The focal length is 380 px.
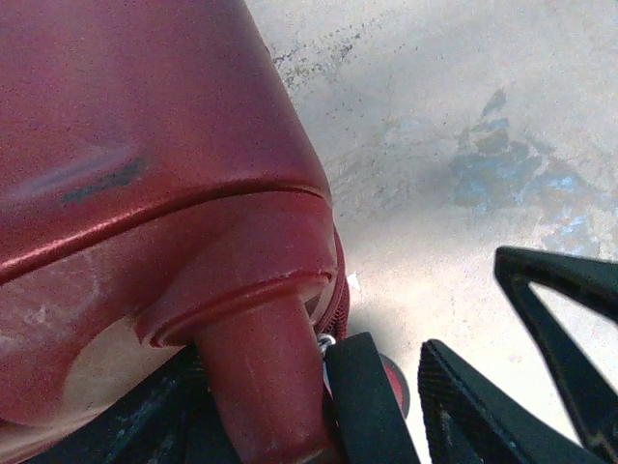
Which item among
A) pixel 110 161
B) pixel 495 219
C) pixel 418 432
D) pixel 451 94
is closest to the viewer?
pixel 110 161

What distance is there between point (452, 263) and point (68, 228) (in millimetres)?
272

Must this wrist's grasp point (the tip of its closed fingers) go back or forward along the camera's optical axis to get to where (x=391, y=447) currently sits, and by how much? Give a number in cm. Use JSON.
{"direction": "back", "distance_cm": 1.9}

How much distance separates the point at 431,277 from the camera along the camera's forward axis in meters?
0.291

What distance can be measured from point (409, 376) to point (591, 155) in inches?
9.23

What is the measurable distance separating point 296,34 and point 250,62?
29.2 cm

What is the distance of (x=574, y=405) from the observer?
113 mm

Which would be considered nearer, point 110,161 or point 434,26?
point 110,161

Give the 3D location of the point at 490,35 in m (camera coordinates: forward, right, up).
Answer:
(0.347, 0.167, 0.183)

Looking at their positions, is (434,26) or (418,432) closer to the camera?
(418,432)

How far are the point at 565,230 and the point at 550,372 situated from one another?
0.213 m

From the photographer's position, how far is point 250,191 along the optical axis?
3.50 inches

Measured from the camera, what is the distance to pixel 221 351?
84mm

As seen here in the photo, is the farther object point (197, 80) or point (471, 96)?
point (471, 96)

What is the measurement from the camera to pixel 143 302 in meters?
0.084

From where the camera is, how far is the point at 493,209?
0.302m

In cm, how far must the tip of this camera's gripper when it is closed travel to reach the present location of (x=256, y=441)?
2.3

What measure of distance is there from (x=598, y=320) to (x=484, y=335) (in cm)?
8.3

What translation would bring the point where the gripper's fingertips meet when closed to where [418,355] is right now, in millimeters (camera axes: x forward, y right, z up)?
(181, 79, -57)

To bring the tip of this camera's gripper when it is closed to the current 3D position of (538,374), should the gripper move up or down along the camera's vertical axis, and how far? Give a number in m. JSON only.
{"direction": "down", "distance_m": 0.068}

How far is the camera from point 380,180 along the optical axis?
31.6cm

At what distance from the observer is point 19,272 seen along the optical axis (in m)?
0.069

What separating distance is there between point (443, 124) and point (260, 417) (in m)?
0.307

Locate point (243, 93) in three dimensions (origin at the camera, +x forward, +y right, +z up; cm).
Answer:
(10.0, -1.8, 3.7)

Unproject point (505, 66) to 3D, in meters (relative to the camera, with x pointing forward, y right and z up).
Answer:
(0.337, 0.176, 0.150)

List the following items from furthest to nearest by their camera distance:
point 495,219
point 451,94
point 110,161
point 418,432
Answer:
point 451,94, point 495,219, point 418,432, point 110,161

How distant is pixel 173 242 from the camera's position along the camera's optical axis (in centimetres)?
8.1
